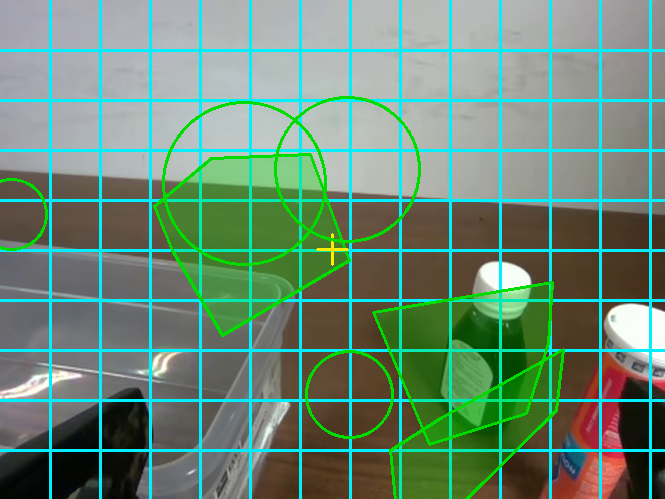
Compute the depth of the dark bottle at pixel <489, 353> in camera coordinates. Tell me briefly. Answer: I'd estimate 10.0 inches.
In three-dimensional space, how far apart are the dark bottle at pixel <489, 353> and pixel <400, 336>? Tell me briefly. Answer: 4.7 inches or so.
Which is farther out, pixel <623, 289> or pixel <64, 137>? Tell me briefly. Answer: pixel <64, 137>
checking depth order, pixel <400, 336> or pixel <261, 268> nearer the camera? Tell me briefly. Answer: It looks like pixel <400, 336> is nearer.
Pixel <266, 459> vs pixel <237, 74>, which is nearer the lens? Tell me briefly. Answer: The closer one is pixel <266, 459>.
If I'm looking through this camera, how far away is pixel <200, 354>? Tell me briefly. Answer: Somewhere near 12.0 inches.
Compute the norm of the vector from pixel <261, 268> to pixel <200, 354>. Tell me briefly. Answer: Best guess: 6.4 inches.
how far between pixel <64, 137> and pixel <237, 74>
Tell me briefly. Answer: ~10.8 inches
